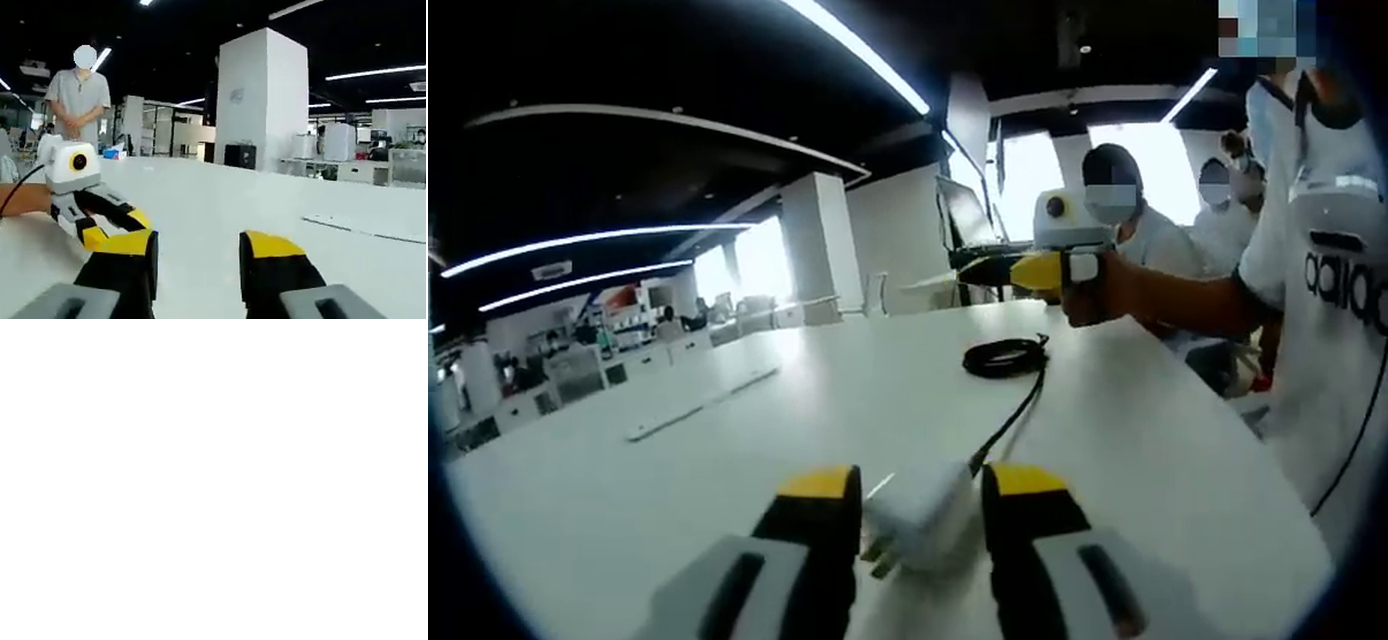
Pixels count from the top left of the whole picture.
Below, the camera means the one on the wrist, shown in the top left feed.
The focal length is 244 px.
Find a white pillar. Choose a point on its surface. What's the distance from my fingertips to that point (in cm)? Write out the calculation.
Where the fingertips would meet: at (219, 227), depth ≈ 12.8 cm
White pillar: at (260, 100), depth ≈ 312.8 cm
Ahead = object depth − fingertip depth = 312.8 − 12.8 = 300.0 cm
Right of the fingertips ≈ 80.4 cm
Down from the fingertips ≈ -41.9 cm
Total distance = √(ahead² + right² + down²) = √(300.0² + 80.4² + (-41.9)²) = 313.4 cm
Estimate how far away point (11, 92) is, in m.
5.04
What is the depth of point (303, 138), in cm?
262.4
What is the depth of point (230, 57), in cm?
370.7
